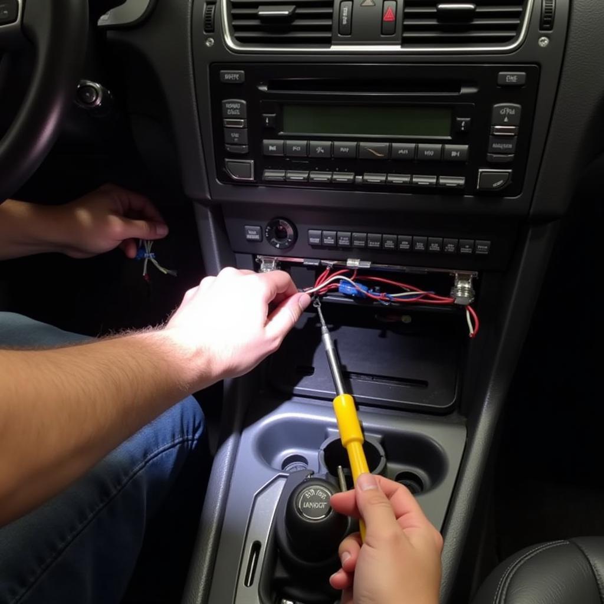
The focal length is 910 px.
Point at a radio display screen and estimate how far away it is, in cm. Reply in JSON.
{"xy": [367, 121], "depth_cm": 56.9}
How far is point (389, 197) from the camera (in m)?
0.58
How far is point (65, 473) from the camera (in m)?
0.46
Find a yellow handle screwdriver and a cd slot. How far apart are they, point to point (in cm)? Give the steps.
Yellow handle screwdriver: at (344, 410), depth ~ 58.6 cm
Cd slot: at (367, 87), depth ~ 56.3 cm
Offset in the image plane ~ 20.2 cm
Depth offset = 58.6 - 56.3 = 2.3 cm
Distance = sqrt(offset in the image plane**2 + depth offset**2) = sqrt(20.2**2 + 2.3**2) = 20.3 cm
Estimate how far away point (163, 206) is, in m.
0.75
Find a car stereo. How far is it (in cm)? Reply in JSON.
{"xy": [374, 127], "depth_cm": 57.0}
